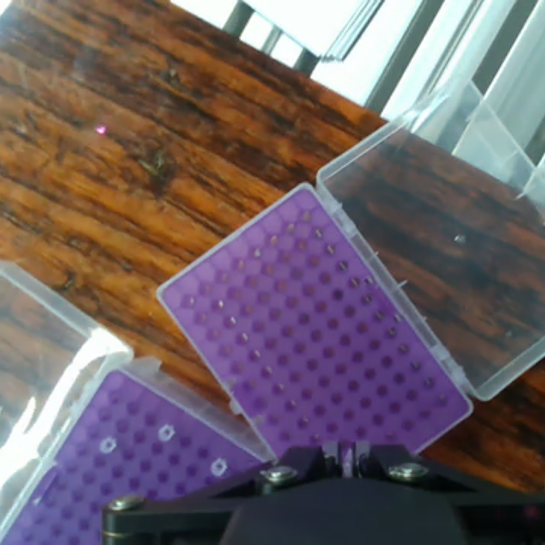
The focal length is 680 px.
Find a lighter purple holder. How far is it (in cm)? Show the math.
Location: (329, 371)
Endpoints: (237, 408), (388, 296)
Size in pixels = √((388 - 237)² + (408 - 296)²) = 188 px
Real size ≈ 8.0 cm
Depth = focal length × real size / size in pixels = 680 × 8.0 / 188 = 28.9 cm
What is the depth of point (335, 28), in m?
0.337
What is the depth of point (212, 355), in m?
0.293
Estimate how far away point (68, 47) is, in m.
0.341
